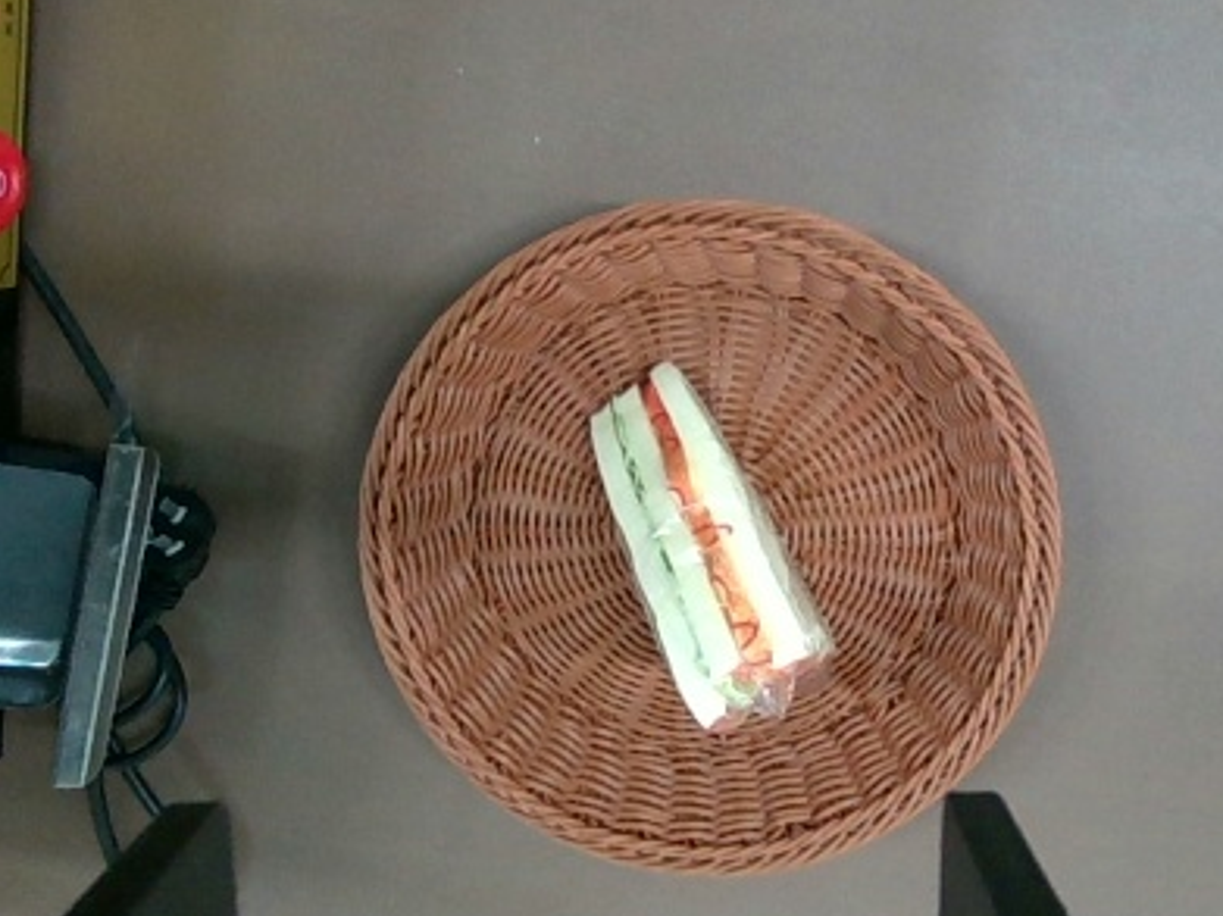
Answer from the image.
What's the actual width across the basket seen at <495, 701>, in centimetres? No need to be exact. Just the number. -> 29
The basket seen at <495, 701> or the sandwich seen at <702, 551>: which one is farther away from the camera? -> basket
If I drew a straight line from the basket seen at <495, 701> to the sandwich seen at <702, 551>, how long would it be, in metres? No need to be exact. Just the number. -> 0.15
